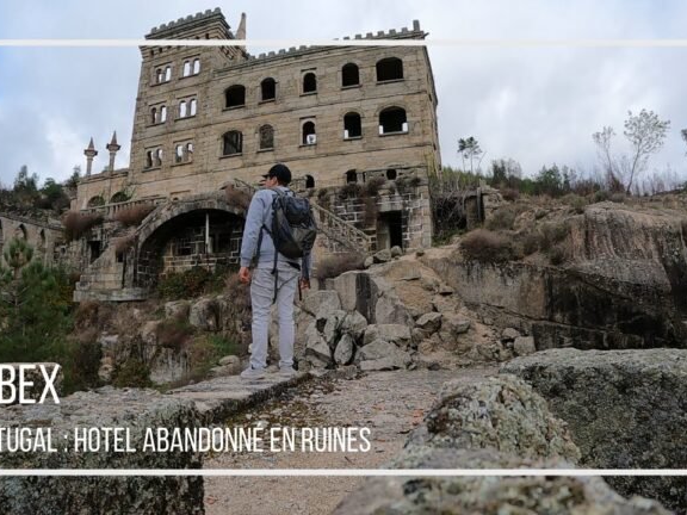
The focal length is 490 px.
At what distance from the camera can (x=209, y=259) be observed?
50.8ft

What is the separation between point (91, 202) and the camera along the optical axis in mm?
26917

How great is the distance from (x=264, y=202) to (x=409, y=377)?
2.78 meters

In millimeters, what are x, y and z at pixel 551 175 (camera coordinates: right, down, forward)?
(7679, -3017, 17958)

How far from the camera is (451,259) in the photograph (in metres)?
8.63

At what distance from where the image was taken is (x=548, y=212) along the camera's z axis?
36.6 feet

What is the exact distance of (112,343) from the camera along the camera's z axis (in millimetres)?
12686

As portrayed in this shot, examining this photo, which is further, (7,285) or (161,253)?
(161,253)

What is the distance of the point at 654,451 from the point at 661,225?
8.42 meters

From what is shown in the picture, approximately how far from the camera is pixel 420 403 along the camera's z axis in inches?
146

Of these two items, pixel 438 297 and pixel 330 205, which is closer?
pixel 438 297

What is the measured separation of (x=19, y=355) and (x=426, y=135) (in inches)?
664

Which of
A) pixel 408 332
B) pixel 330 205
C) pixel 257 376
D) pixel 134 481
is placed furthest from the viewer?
pixel 330 205

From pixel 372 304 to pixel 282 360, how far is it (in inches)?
151

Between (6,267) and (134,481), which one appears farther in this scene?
(6,267)

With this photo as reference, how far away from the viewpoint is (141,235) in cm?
1557

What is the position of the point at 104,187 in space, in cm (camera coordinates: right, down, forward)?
(-1322, -387, 2711)

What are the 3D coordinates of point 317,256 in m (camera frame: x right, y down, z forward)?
(-0.62, -0.02, 11.81)

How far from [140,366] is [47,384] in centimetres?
1067

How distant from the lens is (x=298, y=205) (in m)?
3.99

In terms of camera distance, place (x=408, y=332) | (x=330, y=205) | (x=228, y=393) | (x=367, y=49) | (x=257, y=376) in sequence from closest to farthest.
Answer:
(x=228, y=393)
(x=257, y=376)
(x=408, y=332)
(x=330, y=205)
(x=367, y=49)

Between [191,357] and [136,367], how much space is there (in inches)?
78.6

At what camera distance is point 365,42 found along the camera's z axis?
7.15 feet
